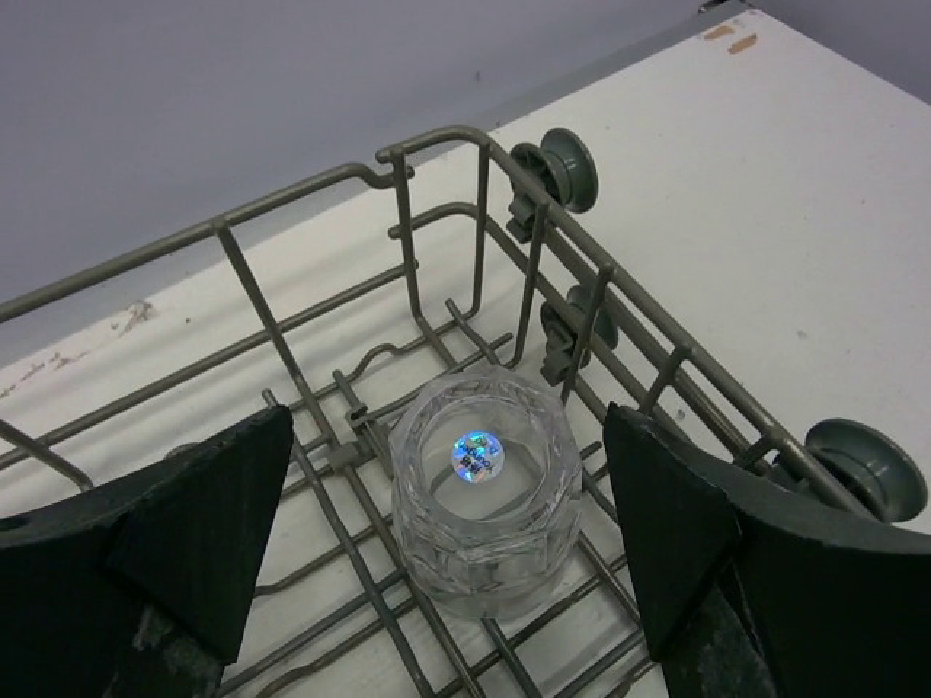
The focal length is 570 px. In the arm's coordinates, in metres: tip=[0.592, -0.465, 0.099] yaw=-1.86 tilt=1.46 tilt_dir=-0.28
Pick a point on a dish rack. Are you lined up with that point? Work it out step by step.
Dish rack: at (616, 301)
Spot straight below the gripper: (443, 446)
Gap right in the image ≈ 0.048 m
Gap up in the image ≈ 0.039 m
Image right, in the arm's axes = (cos(yaw), sin(yaw)) = (cos(-1.86), sin(-1.86)) = (-0.285, -0.958)
Image up, in the arm's axes = (-sin(yaw), cos(yaw)) = (0.958, -0.285)
Move = gap right * image right + gap up * image up = 0.048 * (-0.285, -0.958) + 0.039 * (0.958, -0.285) = (0.024, -0.057) m
New position = tip + move = (0.592, -0.465) + (0.024, -0.057) = (0.616, -0.522) m
Length of the move = sqrt(0.024^2 + (-0.057)^2) = 0.062 m
Lined up (within 0.02 m)? 0.062 >= 0.02, so no
